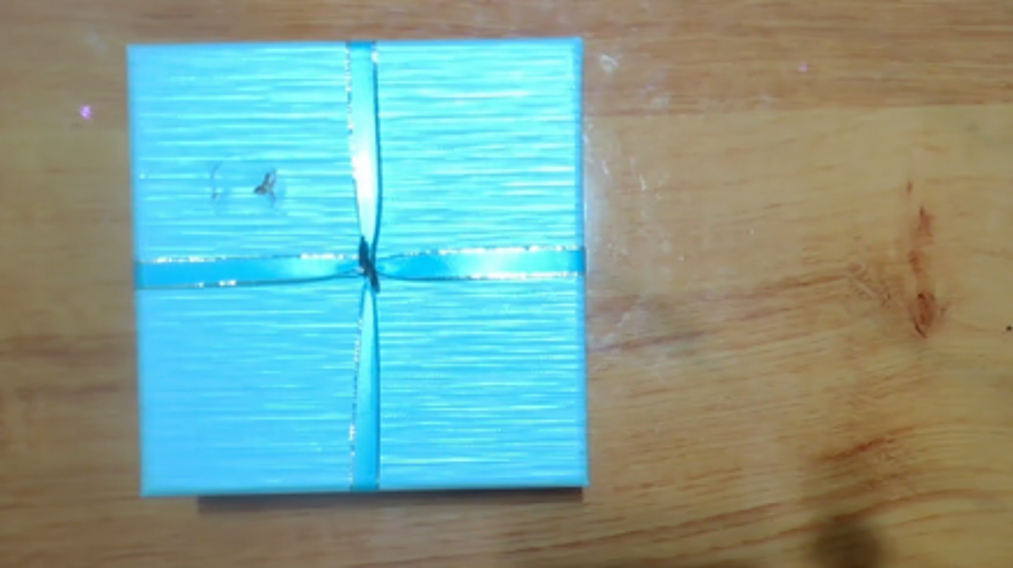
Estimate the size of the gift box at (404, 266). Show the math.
Actual size ≈ 14.9 cm
Edge pixels: (136, 270), (583, 264)
Size in the image = √((583 - 136)² + (270 - 264)²) = 447 px
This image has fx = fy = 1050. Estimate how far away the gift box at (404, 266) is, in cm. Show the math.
Depth = focal length × actual size / size in the image = 1050 × 14.9 / 447 = 35.0 cm
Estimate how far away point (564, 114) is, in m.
0.347
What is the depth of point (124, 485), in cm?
42.9
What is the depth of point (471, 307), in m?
0.350
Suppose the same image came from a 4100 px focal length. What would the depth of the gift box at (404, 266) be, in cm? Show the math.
Depth = focal length × actual size / size in the image = 4100 × 14.9 / 447 = 136.7 cm
